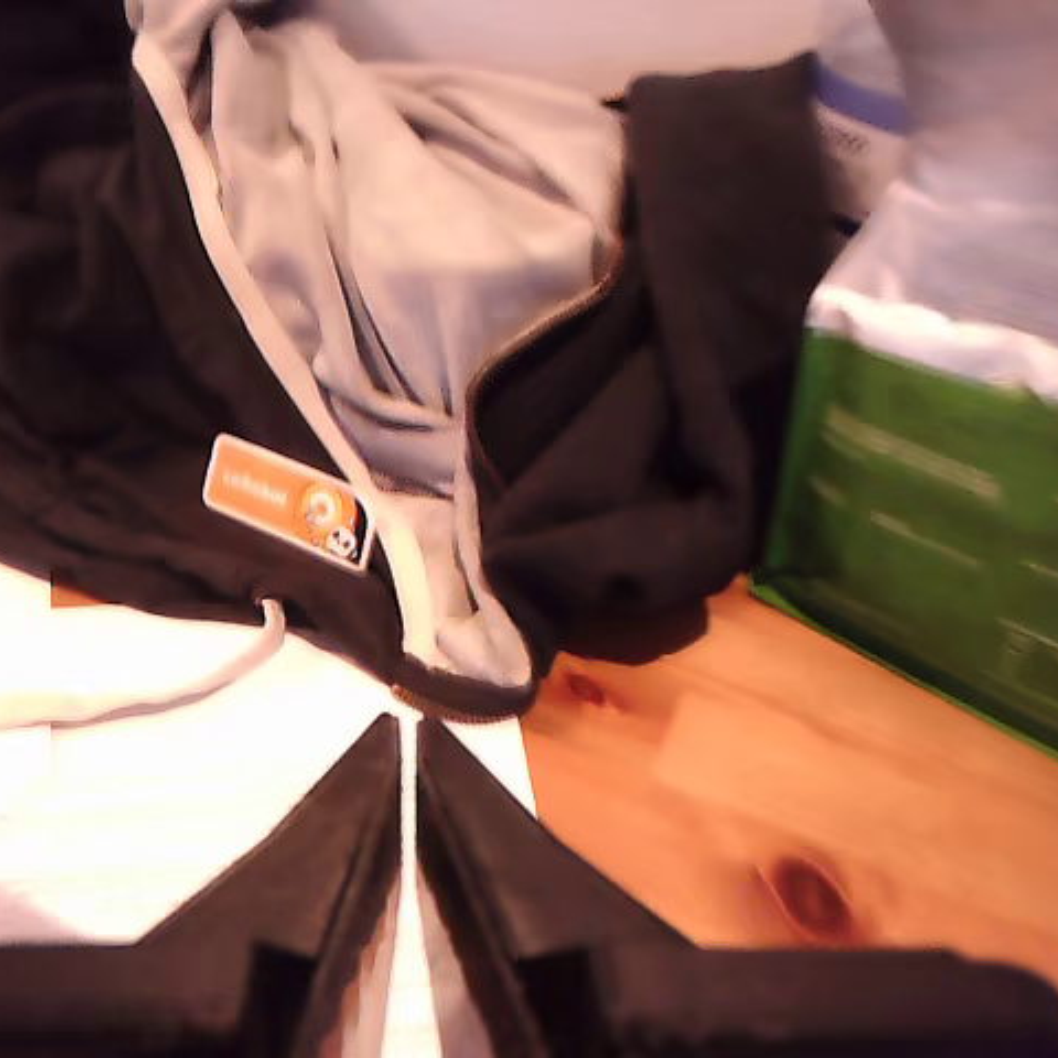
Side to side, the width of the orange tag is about 4 cm.
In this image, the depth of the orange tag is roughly 47 cm.
